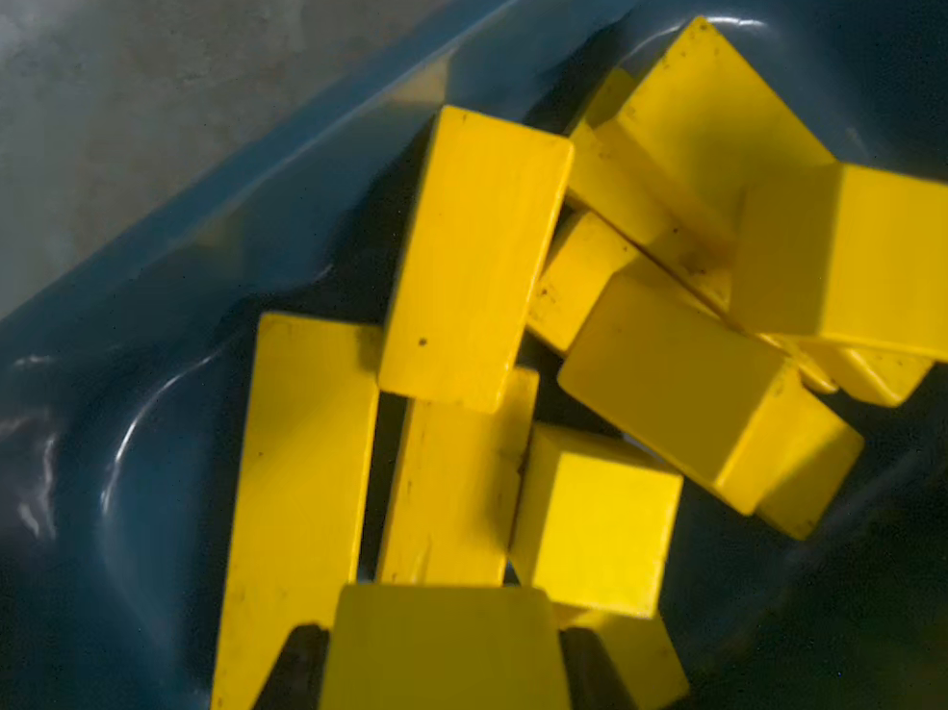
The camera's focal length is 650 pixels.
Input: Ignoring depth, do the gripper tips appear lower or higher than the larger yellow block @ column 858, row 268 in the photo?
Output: The gripper tips are lower in the photo.
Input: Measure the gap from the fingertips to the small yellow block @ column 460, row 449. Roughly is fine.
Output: Estimated at 0.06 m.
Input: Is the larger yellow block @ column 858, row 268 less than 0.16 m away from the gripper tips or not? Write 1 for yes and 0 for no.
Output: 1
